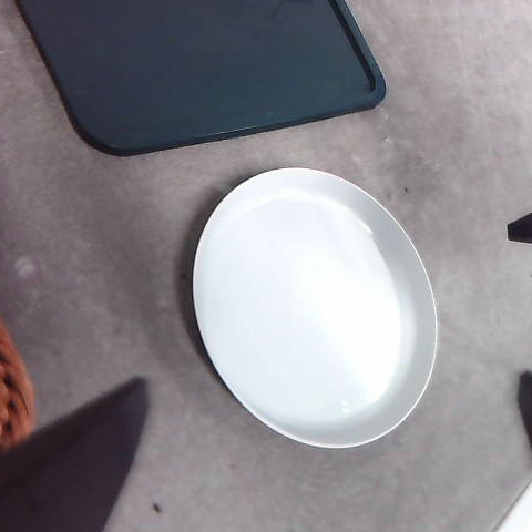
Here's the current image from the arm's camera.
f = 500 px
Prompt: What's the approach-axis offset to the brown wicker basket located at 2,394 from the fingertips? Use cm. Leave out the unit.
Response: 4.4

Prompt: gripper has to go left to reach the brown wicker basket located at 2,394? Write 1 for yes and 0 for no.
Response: 1

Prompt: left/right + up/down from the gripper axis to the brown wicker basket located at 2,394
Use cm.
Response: 11.6 to the left; 3.2 down

